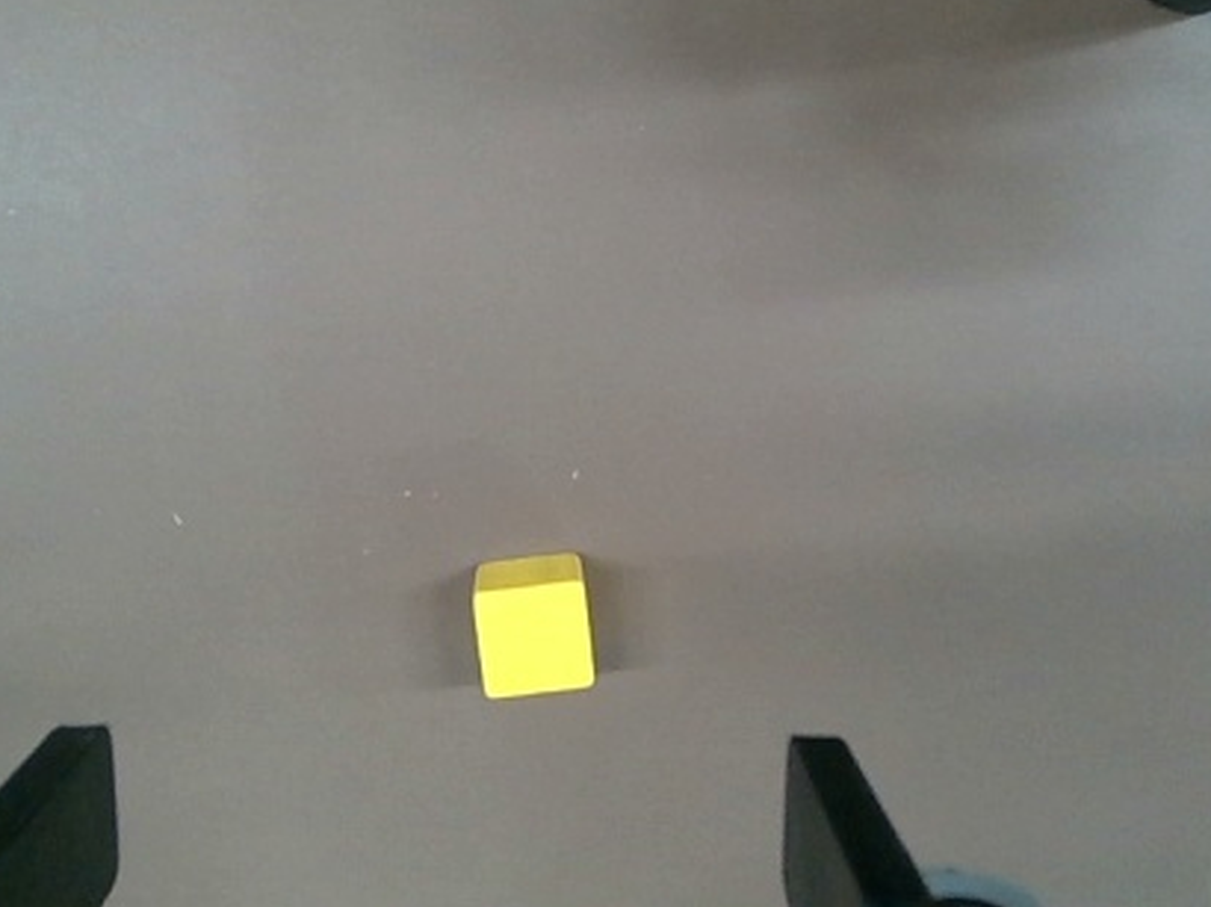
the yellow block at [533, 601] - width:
48 millimetres
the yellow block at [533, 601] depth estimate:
502 millimetres
